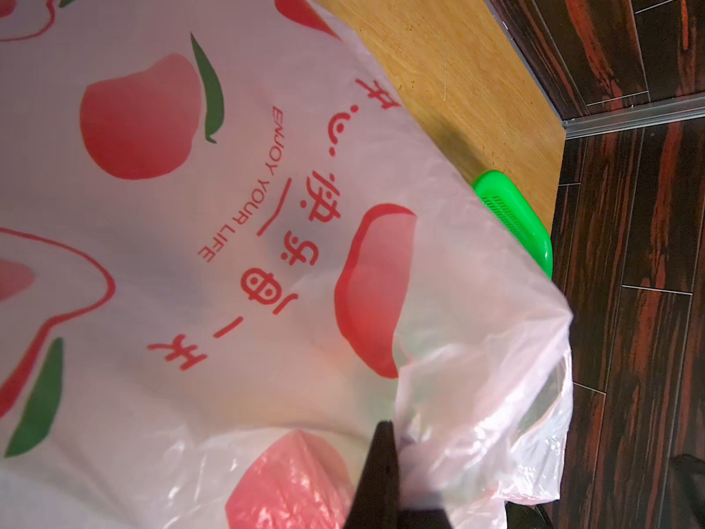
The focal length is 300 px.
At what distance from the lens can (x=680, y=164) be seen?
0.522m

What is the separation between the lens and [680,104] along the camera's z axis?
517 millimetres

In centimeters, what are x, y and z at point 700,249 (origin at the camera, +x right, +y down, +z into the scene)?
(66.9, -2.9, 48.0)

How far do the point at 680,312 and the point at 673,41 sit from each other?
44.9cm

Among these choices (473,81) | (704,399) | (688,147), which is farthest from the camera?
(688,147)

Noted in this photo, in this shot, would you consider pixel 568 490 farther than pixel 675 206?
Yes

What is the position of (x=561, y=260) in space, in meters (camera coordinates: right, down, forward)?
(0.521, -0.010, 0.672)

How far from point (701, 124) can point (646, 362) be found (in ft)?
1.525

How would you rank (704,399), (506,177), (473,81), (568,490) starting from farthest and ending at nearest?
(568,490) → (704,399) → (473,81) → (506,177)

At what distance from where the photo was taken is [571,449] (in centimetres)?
60.7

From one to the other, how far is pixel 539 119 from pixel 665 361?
0.514 meters

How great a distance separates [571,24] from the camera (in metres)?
0.440

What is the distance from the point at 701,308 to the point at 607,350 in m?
0.175

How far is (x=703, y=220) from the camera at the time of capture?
483 mm

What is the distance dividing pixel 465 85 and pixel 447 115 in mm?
62

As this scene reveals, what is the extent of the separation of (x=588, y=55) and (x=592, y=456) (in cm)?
75.9

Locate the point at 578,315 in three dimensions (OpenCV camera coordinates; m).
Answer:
(0.531, 0.111, 0.627)

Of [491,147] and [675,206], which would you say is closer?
[491,147]

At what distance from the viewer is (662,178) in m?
0.541

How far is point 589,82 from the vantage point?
0.543 m

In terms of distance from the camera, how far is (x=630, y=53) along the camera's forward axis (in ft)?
1.492

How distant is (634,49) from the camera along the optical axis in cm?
44.6

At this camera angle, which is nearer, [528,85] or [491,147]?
[491,147]
